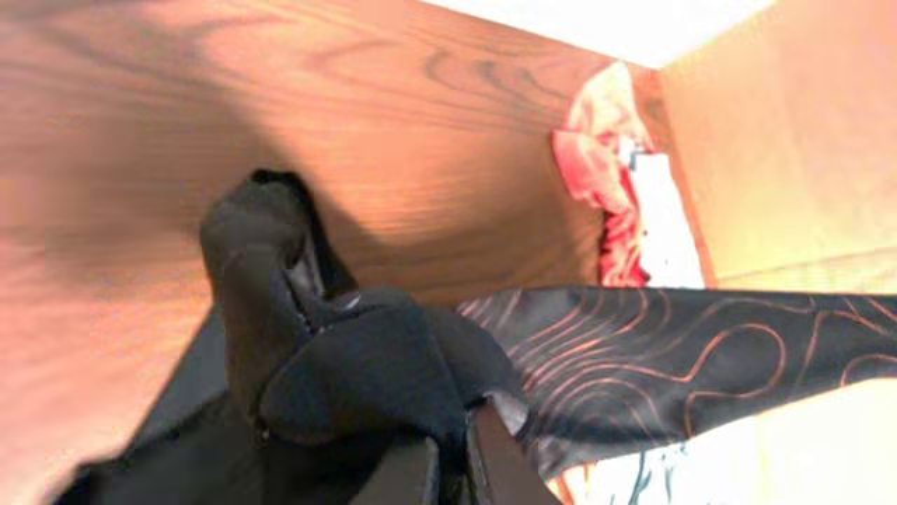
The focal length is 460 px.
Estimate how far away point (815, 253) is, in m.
0.70
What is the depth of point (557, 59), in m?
0.67
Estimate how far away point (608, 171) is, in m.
0.62
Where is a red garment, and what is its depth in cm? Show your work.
Position in the image: (603, 121)
Endpoints: (582, 89), (647, 279)
Size in the image = √((647 − 582)² + (279 − 89)²) = 201 px
Actual size ≈ 30.1 cm
Distance from the camera = focal length × actual size / size in the image = 460 × 30.1 / 201 = 68.9 cm
